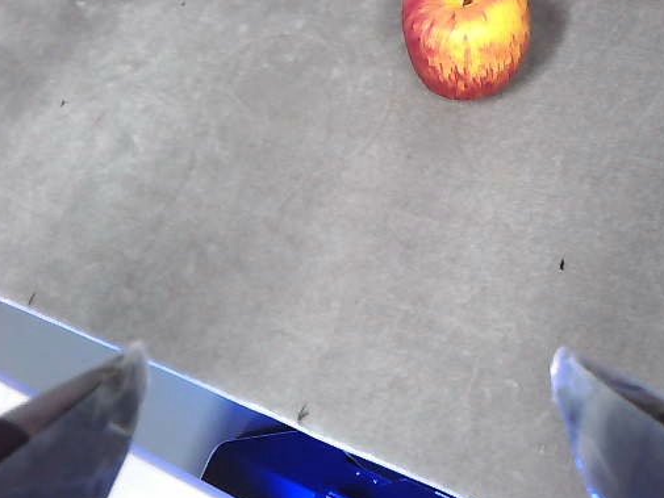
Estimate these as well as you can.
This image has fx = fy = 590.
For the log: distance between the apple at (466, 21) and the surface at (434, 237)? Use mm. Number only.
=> 116
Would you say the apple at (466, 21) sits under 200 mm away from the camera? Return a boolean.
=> False
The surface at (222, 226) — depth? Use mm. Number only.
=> 390
